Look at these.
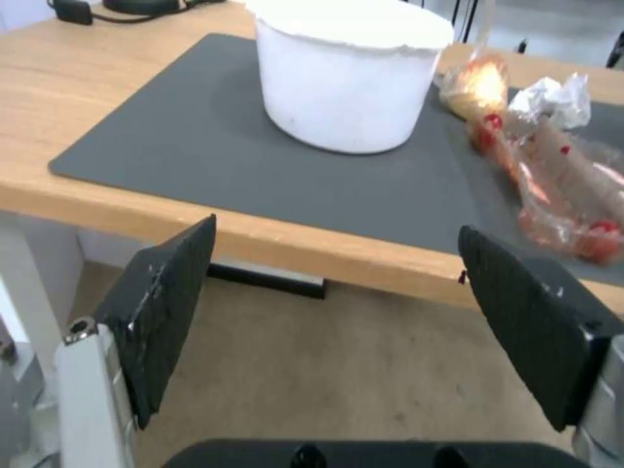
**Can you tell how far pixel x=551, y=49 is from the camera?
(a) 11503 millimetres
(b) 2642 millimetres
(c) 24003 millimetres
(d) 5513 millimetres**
(b) 2642 millimetres

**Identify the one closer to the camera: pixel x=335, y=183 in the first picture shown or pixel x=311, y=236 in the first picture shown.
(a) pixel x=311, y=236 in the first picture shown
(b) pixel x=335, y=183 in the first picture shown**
(a) pixel x=311, y=236 in the first picture shown

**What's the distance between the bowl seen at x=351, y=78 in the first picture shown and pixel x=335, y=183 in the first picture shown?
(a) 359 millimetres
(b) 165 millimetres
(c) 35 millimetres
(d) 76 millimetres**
(d) 76 millimetres

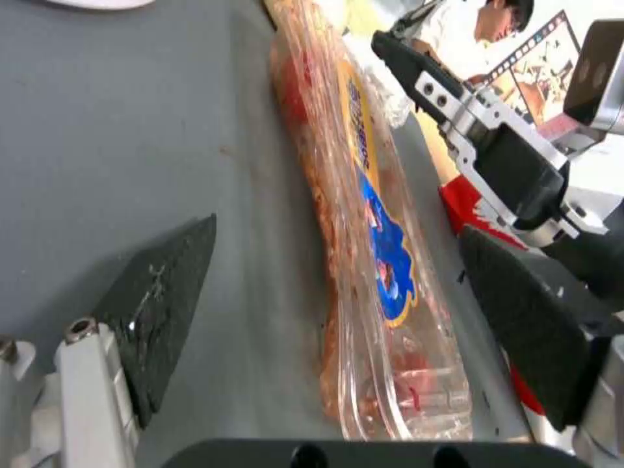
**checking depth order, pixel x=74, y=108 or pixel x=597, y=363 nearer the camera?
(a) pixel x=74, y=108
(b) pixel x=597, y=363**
(b) pixel x=597, y=363

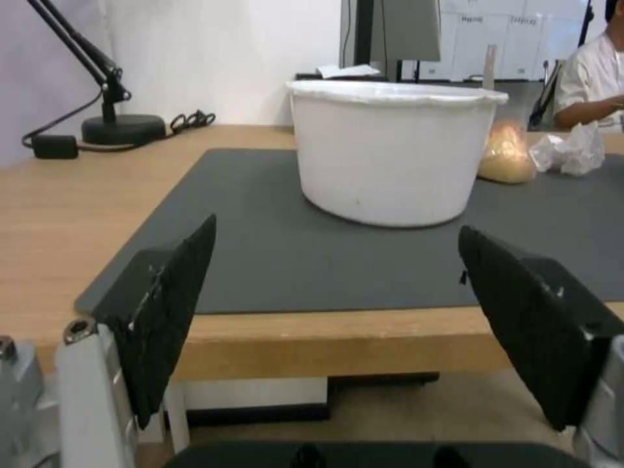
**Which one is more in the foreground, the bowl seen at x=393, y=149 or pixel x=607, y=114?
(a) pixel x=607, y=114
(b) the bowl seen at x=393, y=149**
(b) the bowl seen at x=393, y=149

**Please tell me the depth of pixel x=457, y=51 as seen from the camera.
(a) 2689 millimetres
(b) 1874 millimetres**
(a) 2689 millimetres

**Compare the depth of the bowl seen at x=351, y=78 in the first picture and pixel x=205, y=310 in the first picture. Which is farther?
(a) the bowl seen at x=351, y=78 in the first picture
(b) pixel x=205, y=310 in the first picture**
(b) pixel x=205, y=310 in the first picture

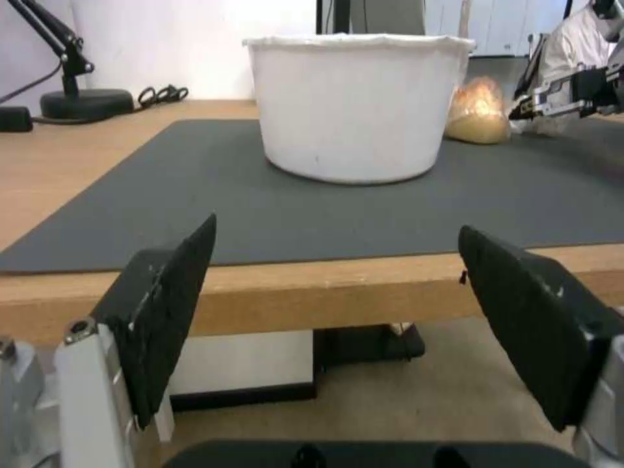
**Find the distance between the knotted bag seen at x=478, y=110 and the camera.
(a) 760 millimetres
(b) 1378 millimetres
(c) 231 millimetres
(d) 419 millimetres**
(d) 419 millimetres

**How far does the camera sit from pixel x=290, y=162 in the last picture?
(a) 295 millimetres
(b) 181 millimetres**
(a) 295 millimetres

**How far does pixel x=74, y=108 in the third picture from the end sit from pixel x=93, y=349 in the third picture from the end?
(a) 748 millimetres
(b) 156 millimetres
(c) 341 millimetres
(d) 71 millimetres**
(d) 71 millimetres

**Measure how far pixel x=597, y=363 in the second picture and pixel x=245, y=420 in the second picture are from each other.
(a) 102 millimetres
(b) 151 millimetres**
(a) 102 millimetres

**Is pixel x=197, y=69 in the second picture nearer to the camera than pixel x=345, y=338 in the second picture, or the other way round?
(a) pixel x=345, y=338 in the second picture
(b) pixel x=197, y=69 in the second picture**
(a) pixel x=345, y=338 in the second picture

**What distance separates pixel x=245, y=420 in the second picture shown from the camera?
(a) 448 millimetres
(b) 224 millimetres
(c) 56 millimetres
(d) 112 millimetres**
(d) 112 millimetres

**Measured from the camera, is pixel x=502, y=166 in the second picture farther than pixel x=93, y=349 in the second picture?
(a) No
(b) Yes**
(b) Yes

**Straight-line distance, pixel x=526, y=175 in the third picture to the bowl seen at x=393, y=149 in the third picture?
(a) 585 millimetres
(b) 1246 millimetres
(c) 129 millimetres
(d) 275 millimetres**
(d) 275 millimetres

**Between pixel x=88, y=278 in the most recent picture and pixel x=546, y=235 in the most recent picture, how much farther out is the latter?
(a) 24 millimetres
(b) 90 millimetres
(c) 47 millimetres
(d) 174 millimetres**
(c) 47 millimetres

